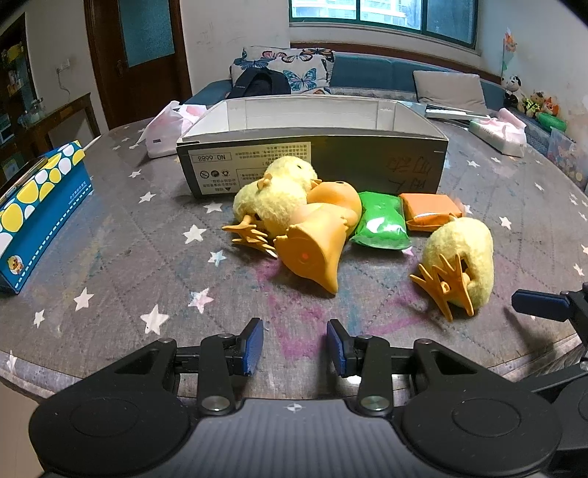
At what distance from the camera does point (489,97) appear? 1564 mm
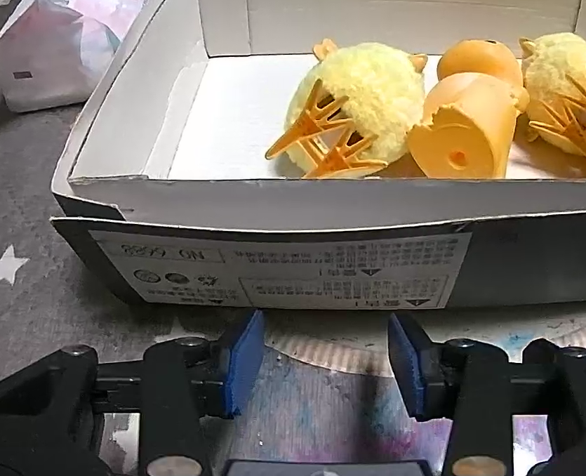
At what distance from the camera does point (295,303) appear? 193 mm
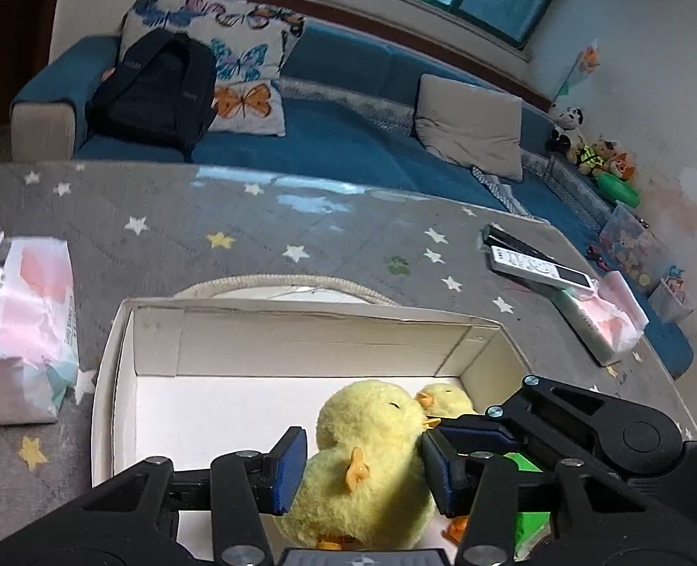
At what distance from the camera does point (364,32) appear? 1849 mm
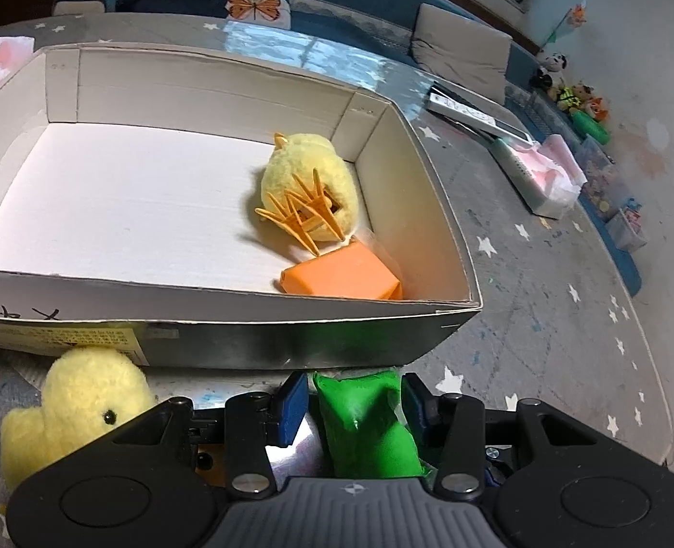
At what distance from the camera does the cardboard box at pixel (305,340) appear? 135 mm
